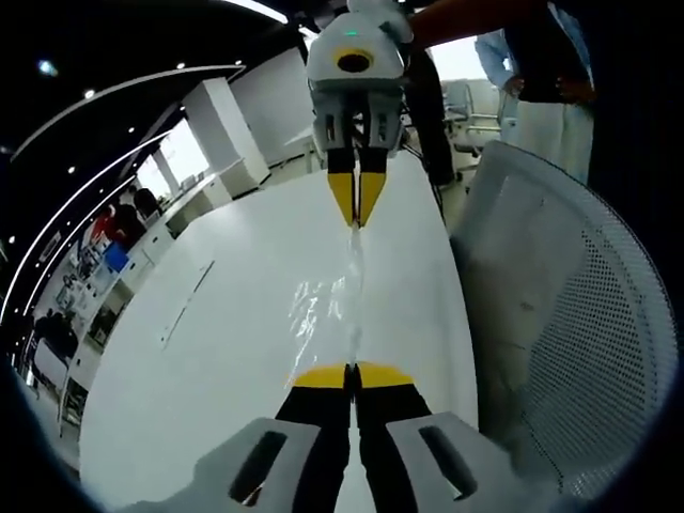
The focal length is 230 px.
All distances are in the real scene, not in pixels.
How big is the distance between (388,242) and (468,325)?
0.649ft

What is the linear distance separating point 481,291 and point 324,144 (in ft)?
0.804

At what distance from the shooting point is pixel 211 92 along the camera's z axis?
2.702 metres

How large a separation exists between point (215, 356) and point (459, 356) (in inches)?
14.05

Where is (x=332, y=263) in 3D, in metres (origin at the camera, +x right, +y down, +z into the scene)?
(-0.025, 0.010, 0.382)

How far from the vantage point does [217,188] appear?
2.813 meters

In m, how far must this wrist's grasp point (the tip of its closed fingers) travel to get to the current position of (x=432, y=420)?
0.077

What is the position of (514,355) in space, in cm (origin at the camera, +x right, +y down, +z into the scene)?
(16.9, 9.9, 16.7)

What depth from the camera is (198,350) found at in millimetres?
325

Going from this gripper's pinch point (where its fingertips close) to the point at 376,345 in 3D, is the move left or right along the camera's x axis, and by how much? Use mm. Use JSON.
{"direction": "right", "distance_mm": 36}

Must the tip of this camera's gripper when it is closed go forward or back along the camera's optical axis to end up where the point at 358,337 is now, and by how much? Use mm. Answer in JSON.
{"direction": "forward", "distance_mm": 138}

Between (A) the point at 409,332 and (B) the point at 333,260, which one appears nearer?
(A) the point at 409,332

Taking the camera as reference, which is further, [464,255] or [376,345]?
[464,255]

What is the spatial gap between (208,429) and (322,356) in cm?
21.0

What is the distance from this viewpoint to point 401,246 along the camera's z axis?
0.358m

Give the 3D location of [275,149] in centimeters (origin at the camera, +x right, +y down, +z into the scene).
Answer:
(-159.9, -239.1, 441.9)

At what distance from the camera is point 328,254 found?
1.324ft

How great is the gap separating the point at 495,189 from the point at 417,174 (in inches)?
12.76

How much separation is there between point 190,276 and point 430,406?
670 millimetres

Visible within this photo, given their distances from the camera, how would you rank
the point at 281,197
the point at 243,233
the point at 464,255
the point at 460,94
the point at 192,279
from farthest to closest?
the point at 460,94 > the point at 281,197 > the point at 243,233 > the point at 192,279 > the point at 464,255

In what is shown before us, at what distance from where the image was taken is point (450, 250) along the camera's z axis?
315 millimetres

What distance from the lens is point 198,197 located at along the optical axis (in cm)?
255.5

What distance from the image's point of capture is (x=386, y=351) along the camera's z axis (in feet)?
0.782

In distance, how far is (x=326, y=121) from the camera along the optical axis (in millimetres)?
171

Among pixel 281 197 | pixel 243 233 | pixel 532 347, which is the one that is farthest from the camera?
pixel 281 197

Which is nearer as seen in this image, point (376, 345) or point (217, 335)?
point (376, 345)

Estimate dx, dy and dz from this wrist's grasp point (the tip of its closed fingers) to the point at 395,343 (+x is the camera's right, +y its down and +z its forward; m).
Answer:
(0.057, 0.047, 0.116)
